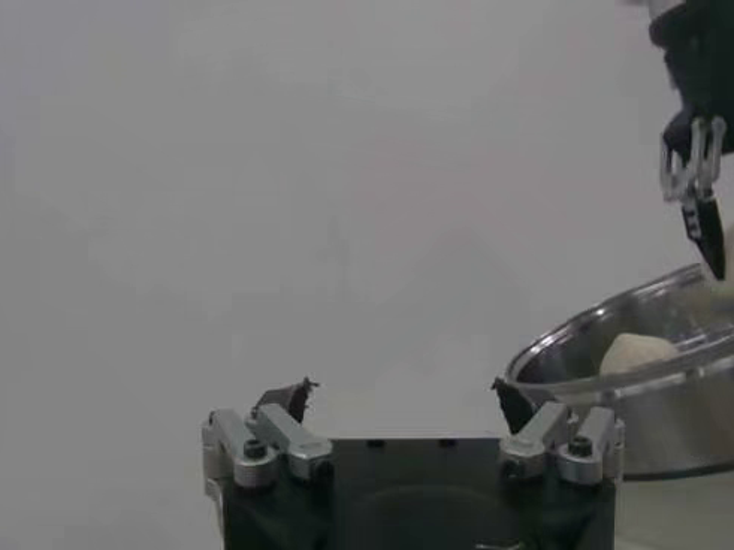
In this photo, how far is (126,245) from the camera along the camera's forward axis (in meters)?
0.621

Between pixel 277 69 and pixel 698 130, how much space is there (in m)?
0.512

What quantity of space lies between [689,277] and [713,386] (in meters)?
0.261

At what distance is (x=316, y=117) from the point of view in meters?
0.660

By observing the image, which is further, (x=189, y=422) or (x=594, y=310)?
(x=189, y=422)

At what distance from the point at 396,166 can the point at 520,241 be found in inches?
8.02

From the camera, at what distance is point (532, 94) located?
713 mm

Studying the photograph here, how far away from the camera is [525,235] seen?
69.2cm

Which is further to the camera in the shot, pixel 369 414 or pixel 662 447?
pixel 369 414

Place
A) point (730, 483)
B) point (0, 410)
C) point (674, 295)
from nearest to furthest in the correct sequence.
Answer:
point (730, 483) < point (674, 295) < point (0, 410)

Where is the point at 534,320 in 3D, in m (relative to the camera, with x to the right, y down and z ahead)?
(0.235, 0.064, 0.682)

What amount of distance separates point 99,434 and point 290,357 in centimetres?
25.0

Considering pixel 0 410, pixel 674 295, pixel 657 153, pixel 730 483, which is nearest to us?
pixel 730 483

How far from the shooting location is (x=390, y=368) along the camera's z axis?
65.6 cm

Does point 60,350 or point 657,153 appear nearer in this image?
point 60,350

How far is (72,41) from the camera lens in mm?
623

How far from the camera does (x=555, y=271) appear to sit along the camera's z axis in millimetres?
692

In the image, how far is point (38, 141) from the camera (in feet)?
2.009

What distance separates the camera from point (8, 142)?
0.608 m

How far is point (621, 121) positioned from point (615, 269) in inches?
8.95

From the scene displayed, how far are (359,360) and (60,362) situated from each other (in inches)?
14.53

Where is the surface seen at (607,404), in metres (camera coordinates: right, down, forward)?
(0.160, 0.086, 0.322)

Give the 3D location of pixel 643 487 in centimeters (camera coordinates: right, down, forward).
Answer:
(18.2, 14.0, 31.5)
